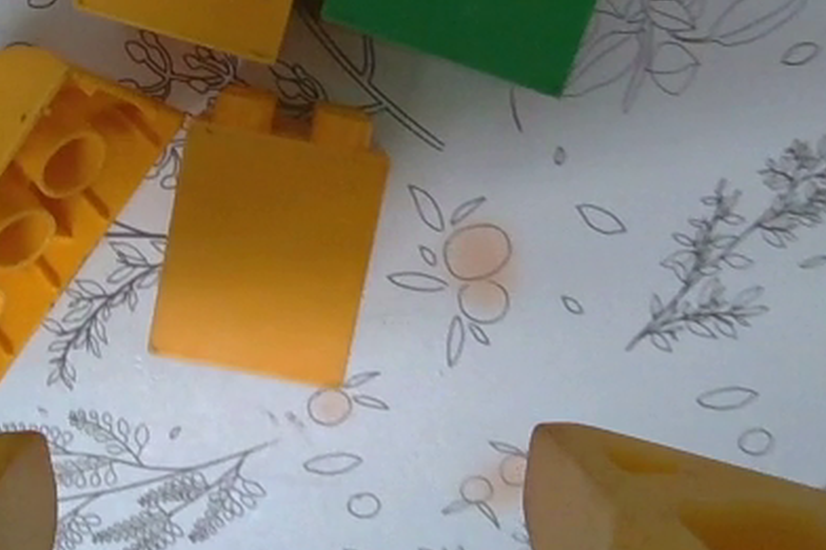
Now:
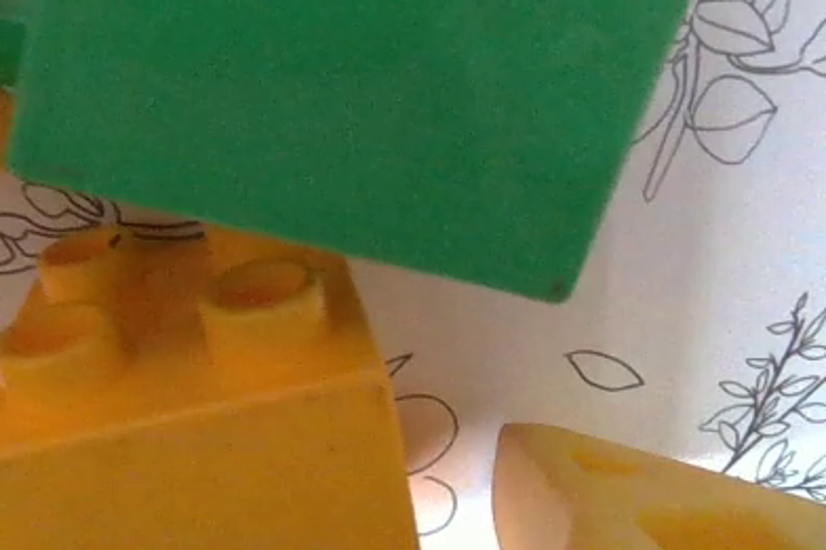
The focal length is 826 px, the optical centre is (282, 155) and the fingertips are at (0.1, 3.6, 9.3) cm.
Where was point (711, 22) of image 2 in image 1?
[657, 11]
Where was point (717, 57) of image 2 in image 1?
[662, 31]
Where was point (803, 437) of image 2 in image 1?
[729, 277]
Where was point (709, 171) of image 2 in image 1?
[660, 98]
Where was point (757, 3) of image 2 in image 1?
[684, 2]
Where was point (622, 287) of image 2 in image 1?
[611, 167]
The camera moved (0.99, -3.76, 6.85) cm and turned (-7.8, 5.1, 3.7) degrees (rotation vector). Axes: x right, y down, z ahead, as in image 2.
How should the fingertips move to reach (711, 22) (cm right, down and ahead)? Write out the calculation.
Same point in image 1: (657, 11)
Lens distortion: small
Without the rotation = (657, 11) rotated by (7.8, -5.1, -3.7) degrees = (569, -123)
Shift in y = -123 - 22 = -145 px
Pixels from centre = -123 - 155 = -278 px
Depth = (focal length × move down - pixels from centre × move ahead) / shift = (826 × (-3.76) - (-278) × 6.85) / (-145) = (-3105.76 - (-1904.3)) / (-145) = -1201.46 / (-145) = 8.3 cm
Right of the camera = (x - centre x) × depth / focal length = (711 - 282) × 8.3 / 826 = 4.3 cm
Down from the camera = (y - centre y) × depth / focal length = (22 - 155) × 8.3 / 826 = -1.3 cm
From the fingertips = (right, down, depth) - fingertips = (4.3, -1.3, 8.3) - (0.1, 3.6, 9.3) = (4.2, -4.9, -1.0) cm
Between the fingers? no
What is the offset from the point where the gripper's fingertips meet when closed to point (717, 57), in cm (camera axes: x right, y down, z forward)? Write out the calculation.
Same point in image 1: (662, 31)
Lens distortion: small
Without the rotation = (662, 31) rotated by (7.8, -5.1, -3.7) degrees = (574, -103)
Shift in y = -103 - 57 = -160 px
Pixels from centre = -103 - 155 = -258 px
Depth = (focal length × move down - pixels from centre × move ahead) / shift = (826 × (-3.76) - (-258) × 6.85) / (-160) = (-3105.76 - (-1767.3)) / (-160) = -1338.46 / (-160) = 8.4 cm
Right of the camera = (x - centre x) × depth / focal length = (717 - 282) × 8.4 / 826 = 4.4 cm
Down from the camera = (y - centre y) × depth / focal length = (57 - 155) × 8.4 / 826 = -1.0 cm
From the fingertips = (right, down, depth) - fingertips = (4.4, -1.0, 8.4) - (0.1, 3.6, 9.3) = (4.3, -4.6, -0.9) cm
Between the fingers? no
